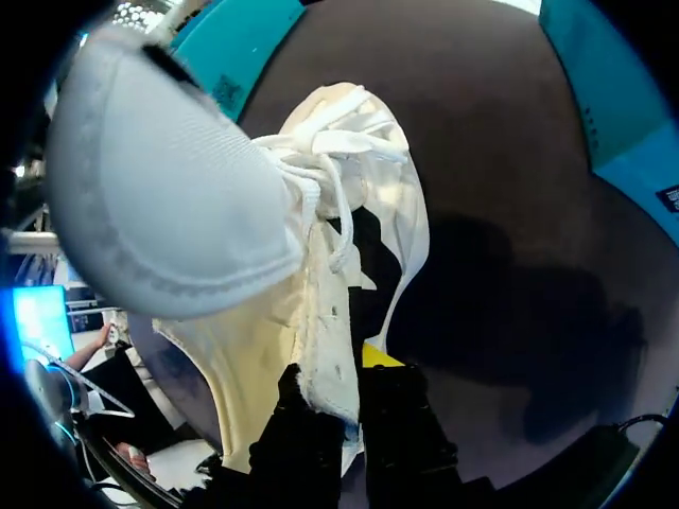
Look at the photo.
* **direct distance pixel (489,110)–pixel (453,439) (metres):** 0.304
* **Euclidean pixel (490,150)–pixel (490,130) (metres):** 0.020
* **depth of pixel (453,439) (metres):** 0.147
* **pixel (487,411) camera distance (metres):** 0.139
